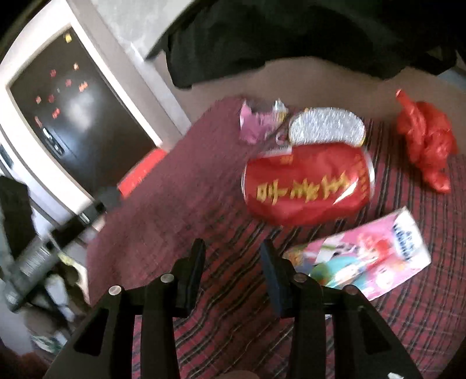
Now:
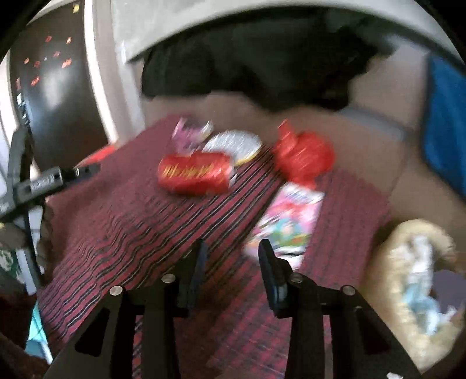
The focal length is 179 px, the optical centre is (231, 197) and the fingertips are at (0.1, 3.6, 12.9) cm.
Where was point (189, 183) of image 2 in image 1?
[314, 211]
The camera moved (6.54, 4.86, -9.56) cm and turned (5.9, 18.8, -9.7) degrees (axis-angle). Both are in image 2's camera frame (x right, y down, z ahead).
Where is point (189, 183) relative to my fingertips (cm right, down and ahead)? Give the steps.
Match in image 1: (314, 211)
Lens distortion: small
Corrected for the turn = (314, 211) rotated by (-5.9, -18.8, 9.7) degrees = (246, 236)
Parallax in x = 246 - 189 = 57 px
Pixels from centre = 246 - 231 = 15 px
Depth = (focal length * move right - pixels from centre * move ahead) / parallax = (179 * 6.54 - 15 * (-9.56)) / 57 = (1170.66 - (-143.4)) / 57 = 1314.06 / 57 = 23.1 cm
Right of the camera = (x - centre x) * depth / focal length = (189 - 231) * 23.1 / 179 = -5.4 cm
Down from the camera = (y - centre y) * depth / focal length = (183 - 197) * 23.1 / 179 = -1.8 cm
From the fingertips = (right, down, depth) - fingertips = (-5.4, -1.8, 23.1) - (0.1, 3.6, 12.9) = (-5.5, -5.4, 10.2) cm
If I closed now, would that point be between the fingertips? no
